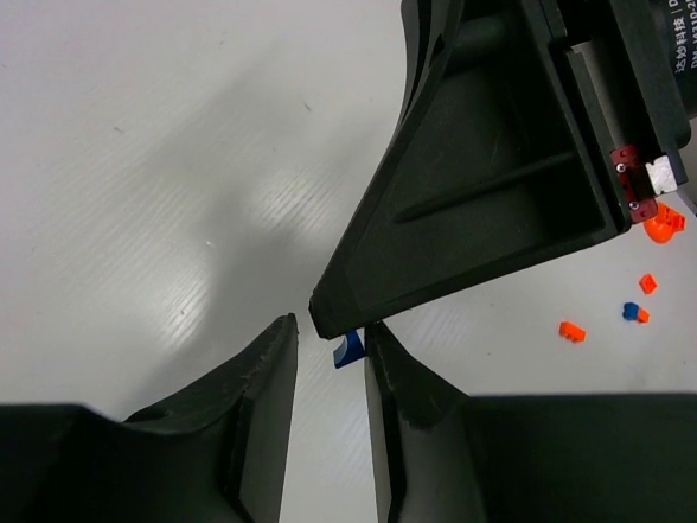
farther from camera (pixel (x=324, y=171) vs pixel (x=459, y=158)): pixel (x=324, y=171)
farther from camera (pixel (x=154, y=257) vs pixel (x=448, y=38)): pixel (x=154, y=257)
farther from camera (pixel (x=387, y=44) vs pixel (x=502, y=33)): pixel (x=387, y=44)
